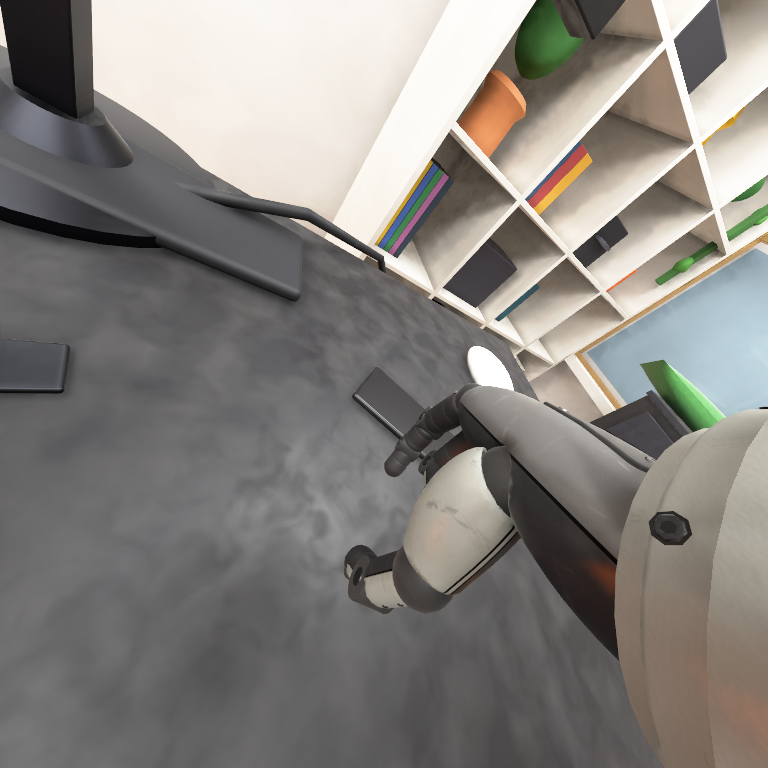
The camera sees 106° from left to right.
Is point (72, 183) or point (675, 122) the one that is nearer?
point (72, 183)

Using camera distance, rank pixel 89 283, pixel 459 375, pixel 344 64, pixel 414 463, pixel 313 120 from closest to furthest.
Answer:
1. pixel 89 283
2. pixel 414 463
3. pixel 459 375
4. pixel 344 64
5. pixel 313 120

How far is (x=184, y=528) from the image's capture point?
0.542 feet

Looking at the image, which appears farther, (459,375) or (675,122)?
(675,122)

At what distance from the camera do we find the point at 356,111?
139.7 cm

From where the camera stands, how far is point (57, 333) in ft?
0.598

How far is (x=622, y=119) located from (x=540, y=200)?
547 millimetres

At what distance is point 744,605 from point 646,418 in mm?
1713

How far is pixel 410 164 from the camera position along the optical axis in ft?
3.284

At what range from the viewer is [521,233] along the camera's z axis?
1548 mm

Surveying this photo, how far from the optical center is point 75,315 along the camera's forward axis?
0.194m

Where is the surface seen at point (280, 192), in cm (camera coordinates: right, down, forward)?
(-58.5, -108.2, 161.6)

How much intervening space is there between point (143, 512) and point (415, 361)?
344 millimetres

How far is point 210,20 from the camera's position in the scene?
44.22 inches

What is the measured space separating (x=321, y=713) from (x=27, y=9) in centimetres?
48.9

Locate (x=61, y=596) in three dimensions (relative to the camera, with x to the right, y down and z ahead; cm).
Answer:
(-14.4, 9.5, 12.7)

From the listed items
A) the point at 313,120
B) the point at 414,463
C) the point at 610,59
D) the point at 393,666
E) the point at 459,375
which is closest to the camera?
the point at 393,666

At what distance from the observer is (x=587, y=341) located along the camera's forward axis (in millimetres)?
1897

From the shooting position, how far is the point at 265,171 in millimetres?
1530

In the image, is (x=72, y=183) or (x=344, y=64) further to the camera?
(x=344, y=64)

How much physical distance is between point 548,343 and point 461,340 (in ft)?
6.079

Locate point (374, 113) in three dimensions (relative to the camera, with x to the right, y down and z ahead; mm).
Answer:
(-47, -1336, 1413)

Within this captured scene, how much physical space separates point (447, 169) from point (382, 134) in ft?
1.254
